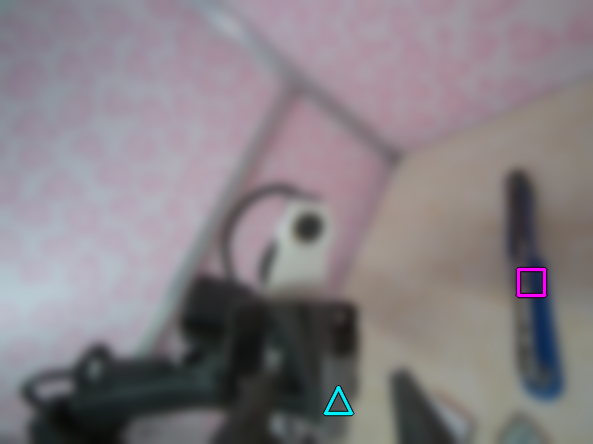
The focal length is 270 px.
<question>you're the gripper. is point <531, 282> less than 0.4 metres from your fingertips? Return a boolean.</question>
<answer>true</answer>
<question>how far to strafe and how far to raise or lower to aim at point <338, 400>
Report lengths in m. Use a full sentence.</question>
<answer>The gripper is lined up with point <338, 400> once it moves 0.005 metres right and 0.031 metres down.</answer>
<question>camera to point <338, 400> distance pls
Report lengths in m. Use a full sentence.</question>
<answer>The z-distance from the camera to point <338, 400> is 0.121 metres.</answer>
